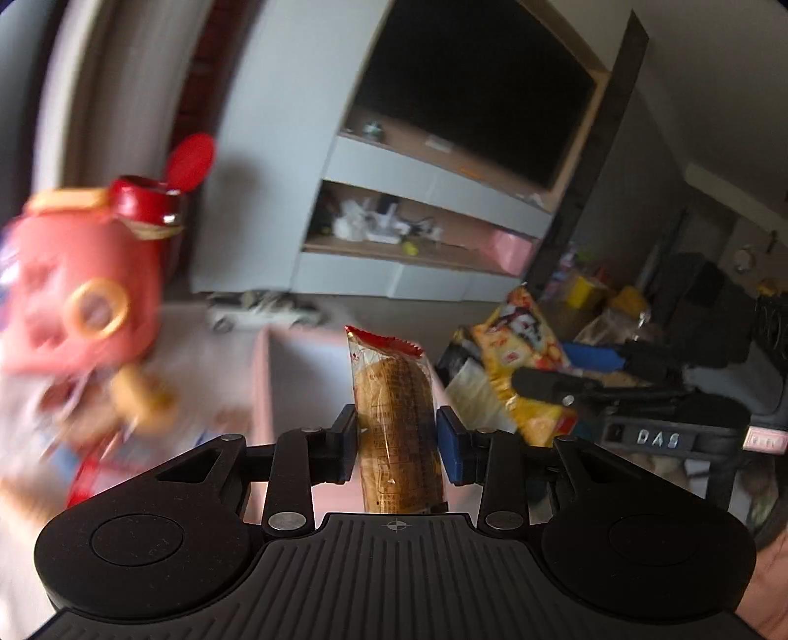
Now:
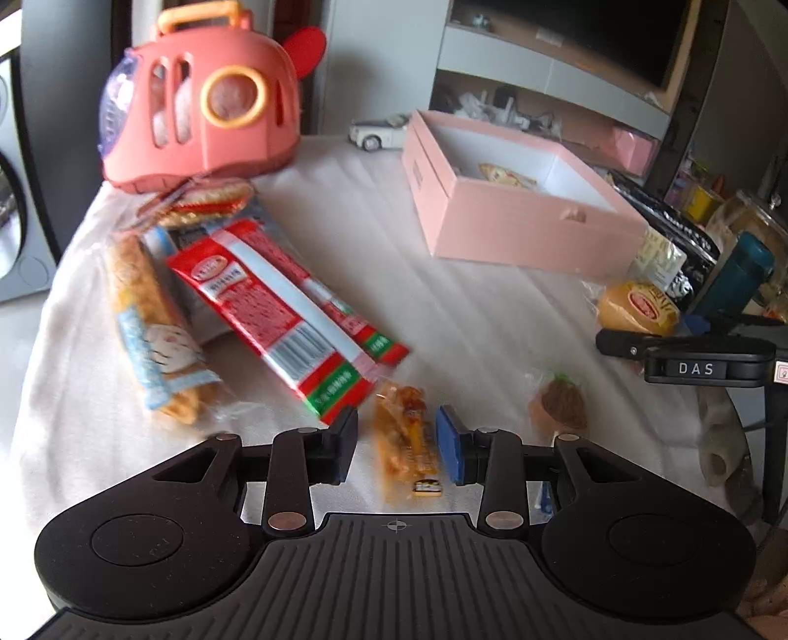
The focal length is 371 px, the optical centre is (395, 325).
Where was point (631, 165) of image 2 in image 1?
[509, 266]
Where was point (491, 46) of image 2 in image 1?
[379, 156]
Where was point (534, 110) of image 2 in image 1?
[415, 215]
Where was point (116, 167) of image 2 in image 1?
[5, 350]
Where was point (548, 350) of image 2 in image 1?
hidden
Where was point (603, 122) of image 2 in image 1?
[483, 225]
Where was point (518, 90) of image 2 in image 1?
[401, 199]
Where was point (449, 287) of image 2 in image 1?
hidden
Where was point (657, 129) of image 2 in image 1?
[539, 229]
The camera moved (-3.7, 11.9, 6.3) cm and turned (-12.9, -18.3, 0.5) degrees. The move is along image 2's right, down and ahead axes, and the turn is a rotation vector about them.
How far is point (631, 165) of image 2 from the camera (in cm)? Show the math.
Same point in image 1: (509, 266)
Lens distortion: too large to triangulate
Depth by eye ≈ 193.8 cm
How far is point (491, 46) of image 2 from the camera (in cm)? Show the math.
Same point in image 1: (379, 156)
Lens distortion: too large to triangulate
Depth by eye ≈ 119.2 cm
